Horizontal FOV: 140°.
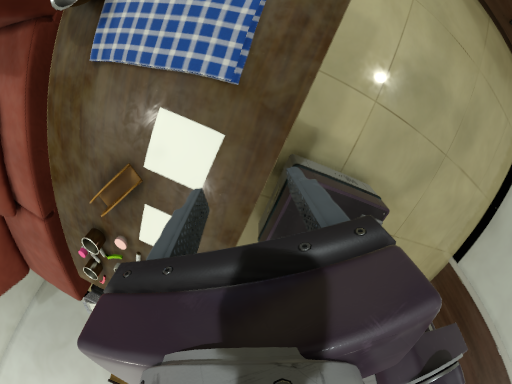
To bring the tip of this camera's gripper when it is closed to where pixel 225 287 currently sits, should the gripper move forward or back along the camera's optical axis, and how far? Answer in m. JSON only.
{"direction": "back", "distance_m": 0.128}

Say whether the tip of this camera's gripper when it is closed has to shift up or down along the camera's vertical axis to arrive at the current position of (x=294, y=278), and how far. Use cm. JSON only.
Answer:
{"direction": "down", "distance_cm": 2.6}

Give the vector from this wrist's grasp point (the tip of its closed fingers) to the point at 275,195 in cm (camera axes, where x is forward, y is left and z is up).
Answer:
(66.9, -8.8, -1.6)

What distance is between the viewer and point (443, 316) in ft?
3.68

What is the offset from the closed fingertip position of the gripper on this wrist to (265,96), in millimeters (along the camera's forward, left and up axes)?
(159, -25, 167)

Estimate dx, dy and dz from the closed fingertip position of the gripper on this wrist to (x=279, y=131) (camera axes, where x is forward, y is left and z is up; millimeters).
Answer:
(192, -52, 111)

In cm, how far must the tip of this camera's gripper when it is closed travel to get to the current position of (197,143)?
24.7

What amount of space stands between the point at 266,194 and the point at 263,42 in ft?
2.38

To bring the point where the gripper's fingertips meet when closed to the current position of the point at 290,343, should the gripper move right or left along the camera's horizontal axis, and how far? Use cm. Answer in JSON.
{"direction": "right", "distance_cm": 1.6}

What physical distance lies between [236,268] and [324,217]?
5.3 centimetres

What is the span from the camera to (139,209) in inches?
18.63

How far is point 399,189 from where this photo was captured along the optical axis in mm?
945

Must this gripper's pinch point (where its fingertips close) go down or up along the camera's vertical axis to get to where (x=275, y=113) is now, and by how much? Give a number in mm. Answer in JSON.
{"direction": "up", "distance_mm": 140}

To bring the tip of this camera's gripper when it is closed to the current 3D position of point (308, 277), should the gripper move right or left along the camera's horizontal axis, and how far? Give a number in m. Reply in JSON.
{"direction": "right", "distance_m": 0.023}

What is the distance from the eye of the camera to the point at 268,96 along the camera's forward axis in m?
0.34

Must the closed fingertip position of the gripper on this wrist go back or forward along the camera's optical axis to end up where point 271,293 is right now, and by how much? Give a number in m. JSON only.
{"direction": "back", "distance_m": 0.134}

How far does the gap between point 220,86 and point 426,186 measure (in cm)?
121.5

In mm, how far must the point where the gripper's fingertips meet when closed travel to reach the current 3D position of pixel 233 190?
260

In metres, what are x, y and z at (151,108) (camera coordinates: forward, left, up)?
(0.352, 0.204, 0.163)

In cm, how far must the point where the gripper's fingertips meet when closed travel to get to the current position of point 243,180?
24.6
